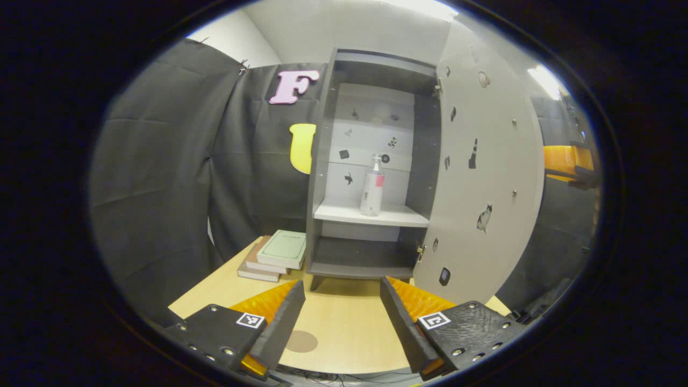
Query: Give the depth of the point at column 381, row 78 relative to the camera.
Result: 21.8 inches
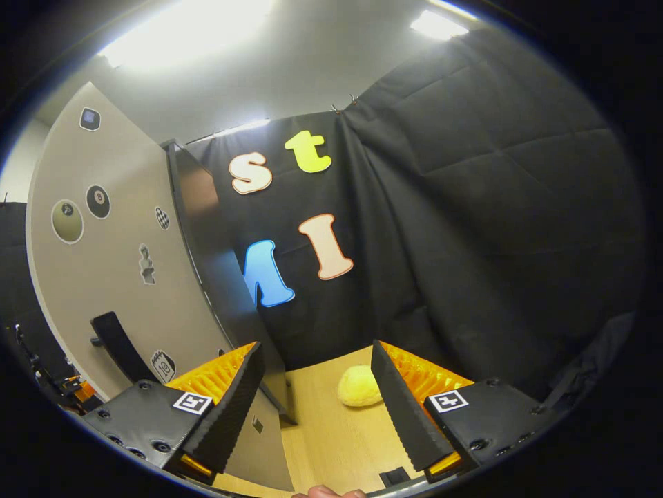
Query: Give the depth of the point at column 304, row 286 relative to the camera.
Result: 36.0 inches
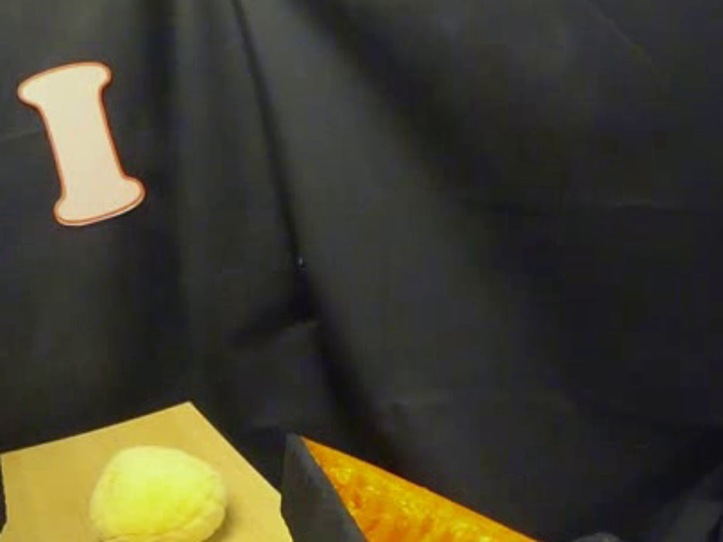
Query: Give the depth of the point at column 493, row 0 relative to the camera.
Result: 28.5 inches
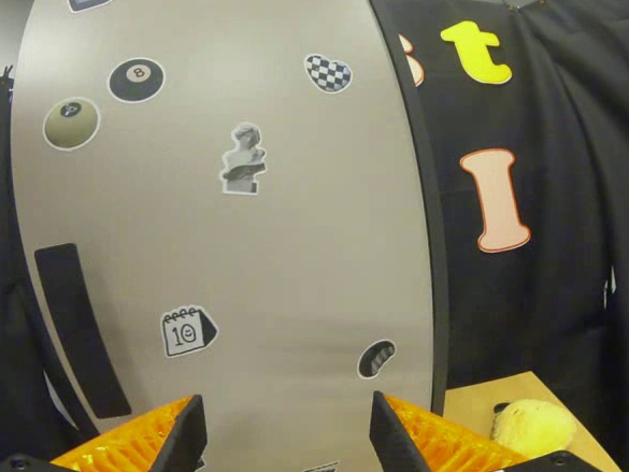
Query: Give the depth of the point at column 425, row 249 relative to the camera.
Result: 13.4 inches
